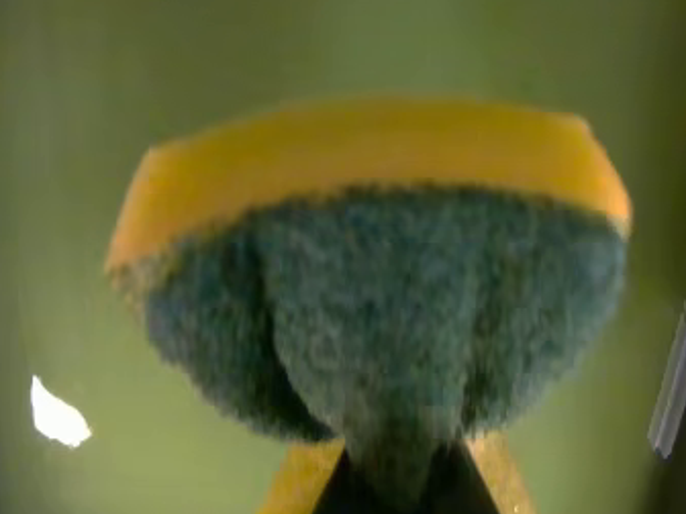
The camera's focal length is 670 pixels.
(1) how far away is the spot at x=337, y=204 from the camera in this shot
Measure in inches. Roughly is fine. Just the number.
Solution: 3
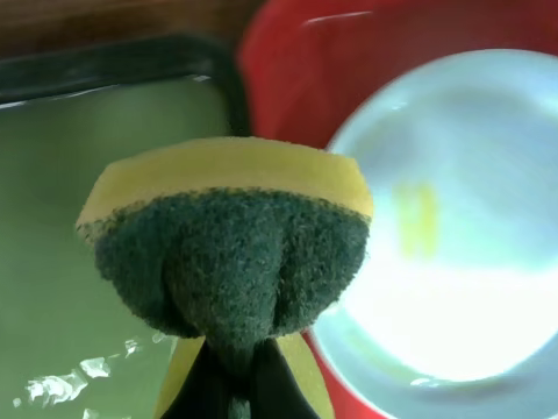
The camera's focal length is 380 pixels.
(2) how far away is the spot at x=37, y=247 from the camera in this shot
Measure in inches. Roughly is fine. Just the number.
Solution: 7
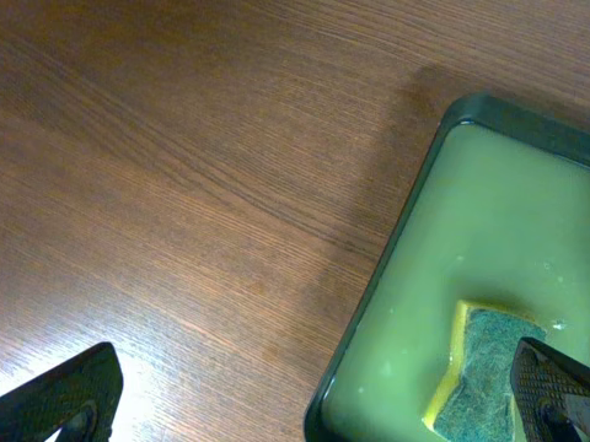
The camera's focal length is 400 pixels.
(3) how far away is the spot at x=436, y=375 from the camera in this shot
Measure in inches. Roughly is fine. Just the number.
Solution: 11
